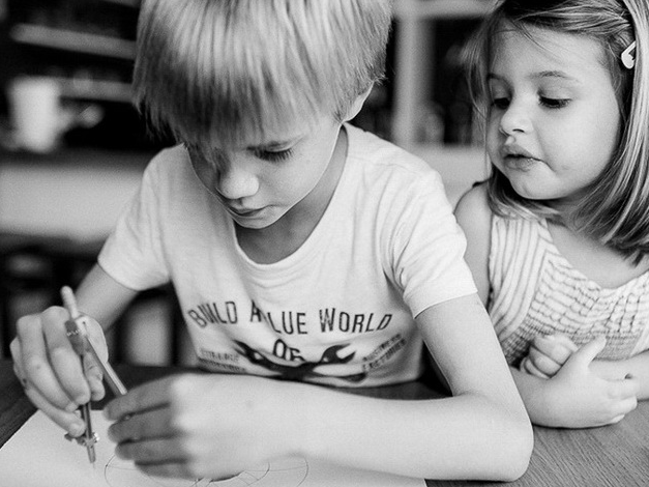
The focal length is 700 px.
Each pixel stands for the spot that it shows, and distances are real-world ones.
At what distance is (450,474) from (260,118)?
324 millimetres

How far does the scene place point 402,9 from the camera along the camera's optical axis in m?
3.48

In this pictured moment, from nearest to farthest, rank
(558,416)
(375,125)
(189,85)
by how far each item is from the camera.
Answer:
(189,85) → (558,416) → (375,125)

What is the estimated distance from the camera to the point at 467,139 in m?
3.50

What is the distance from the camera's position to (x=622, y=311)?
2.76 ft

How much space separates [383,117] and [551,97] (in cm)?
290

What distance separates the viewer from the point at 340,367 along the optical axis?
0.86 m

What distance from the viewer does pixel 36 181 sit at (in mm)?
2743

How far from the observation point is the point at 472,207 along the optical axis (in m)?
0.87

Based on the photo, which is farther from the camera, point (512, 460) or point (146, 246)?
point (146, 246)

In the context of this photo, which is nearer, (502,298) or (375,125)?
(502,298)

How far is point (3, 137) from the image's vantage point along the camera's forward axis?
2922 mm

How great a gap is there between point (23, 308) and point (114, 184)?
0.83 meters

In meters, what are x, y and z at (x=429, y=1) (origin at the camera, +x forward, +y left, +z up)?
(3.52, -0.53, 1.22)

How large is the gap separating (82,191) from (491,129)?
2.20 m

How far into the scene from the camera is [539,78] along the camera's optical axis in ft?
2.47

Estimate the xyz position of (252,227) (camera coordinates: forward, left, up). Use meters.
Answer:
(0.78, 0.08, 0.02)

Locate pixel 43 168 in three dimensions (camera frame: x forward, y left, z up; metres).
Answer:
(2.73, 1.07, 0.29)

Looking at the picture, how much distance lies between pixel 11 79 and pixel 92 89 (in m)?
0.71

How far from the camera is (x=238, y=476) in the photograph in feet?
1.93

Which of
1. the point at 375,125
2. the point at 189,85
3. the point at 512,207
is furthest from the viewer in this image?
the point at 375,125

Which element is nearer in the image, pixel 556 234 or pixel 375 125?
pixel 556 234

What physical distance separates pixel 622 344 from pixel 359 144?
0.41m
